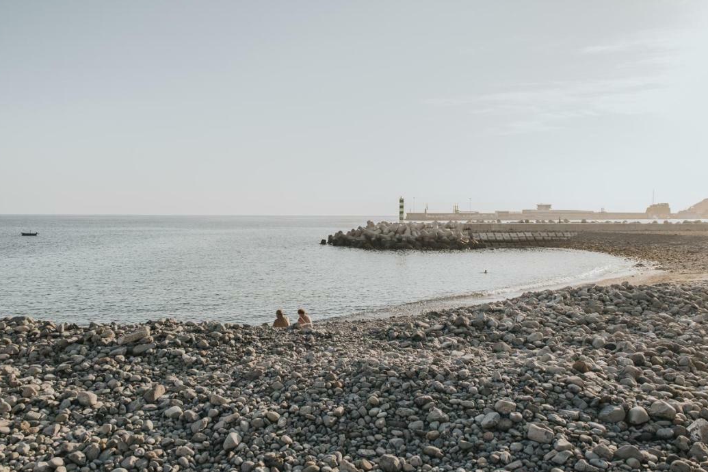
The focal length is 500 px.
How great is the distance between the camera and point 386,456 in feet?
19.8

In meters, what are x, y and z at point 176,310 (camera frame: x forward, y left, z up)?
(20.81, 7.49, -3.13)

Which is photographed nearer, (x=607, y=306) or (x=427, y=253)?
(x=607, y=306)

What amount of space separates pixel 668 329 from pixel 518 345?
3.57m

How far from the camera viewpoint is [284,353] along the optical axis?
34.9 feet

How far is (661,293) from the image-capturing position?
14.8 m

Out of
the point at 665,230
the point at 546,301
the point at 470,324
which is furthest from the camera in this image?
the point at 665,230

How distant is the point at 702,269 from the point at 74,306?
3204 centimetres

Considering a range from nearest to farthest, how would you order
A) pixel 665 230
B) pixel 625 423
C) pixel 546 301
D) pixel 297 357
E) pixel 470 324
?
pixel 625 423, pixel 297 357, pixel 470 324, pixel 546 301, pixel 665 230

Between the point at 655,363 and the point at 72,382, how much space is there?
10062 mm

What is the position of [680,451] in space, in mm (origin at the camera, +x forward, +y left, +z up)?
(6197, -3851, -2548)

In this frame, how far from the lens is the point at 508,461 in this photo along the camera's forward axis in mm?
6003

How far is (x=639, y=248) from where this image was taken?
163ft

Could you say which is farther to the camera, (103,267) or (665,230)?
(665,230)

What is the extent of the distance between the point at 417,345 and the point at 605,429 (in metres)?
4.85

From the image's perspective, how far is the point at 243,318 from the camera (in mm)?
19339

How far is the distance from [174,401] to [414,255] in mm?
42358

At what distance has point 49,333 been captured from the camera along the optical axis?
406 inches

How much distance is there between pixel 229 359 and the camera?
32.8ft

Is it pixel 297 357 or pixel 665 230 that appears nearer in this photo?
pixel 297 357

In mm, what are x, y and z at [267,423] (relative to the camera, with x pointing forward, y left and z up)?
(6965, 1212, -2601)

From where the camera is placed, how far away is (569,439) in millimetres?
6394

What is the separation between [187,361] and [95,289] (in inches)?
811
